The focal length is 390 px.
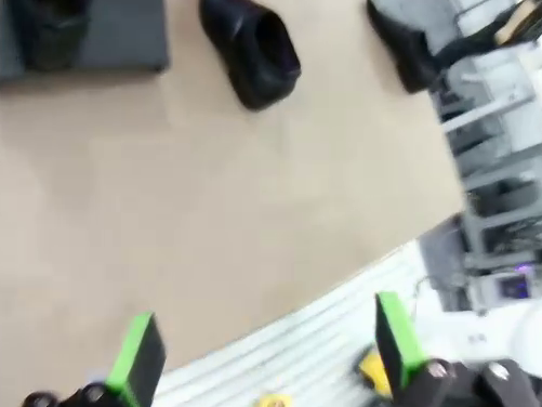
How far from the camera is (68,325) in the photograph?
0.375 m

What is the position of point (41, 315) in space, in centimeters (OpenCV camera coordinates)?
(-24.5, 12.1, 36.0)

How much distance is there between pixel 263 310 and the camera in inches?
20.47

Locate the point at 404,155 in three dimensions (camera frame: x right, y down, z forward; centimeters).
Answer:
(27.8, -10.0, 78.6)

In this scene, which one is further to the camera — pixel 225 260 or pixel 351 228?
pixel 351 228

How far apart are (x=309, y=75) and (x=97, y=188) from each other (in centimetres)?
42.6

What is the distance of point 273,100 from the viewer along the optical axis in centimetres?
55.2

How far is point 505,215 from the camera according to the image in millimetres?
2301

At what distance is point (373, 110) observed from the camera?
0.762 metres

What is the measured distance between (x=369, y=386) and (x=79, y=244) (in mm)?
674

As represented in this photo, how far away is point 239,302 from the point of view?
0.502 meters

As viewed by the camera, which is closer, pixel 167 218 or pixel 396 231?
pixel 167 218

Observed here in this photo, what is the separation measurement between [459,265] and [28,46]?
2.802 metres

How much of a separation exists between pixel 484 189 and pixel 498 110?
28.13 inches

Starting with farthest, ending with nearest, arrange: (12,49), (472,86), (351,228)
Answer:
(472,86) → (351,228) → (12,49)

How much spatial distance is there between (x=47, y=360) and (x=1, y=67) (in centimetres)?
31.6

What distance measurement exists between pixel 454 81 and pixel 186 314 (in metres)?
3.629

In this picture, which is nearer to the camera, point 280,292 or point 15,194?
point 15,194

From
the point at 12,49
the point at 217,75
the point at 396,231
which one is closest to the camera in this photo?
the point at 12,49

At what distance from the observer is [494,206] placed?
258.8 centimetres

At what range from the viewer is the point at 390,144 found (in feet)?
2.515

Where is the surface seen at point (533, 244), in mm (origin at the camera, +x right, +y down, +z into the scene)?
(1886, 291, 2370)

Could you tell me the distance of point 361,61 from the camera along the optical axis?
784 mm
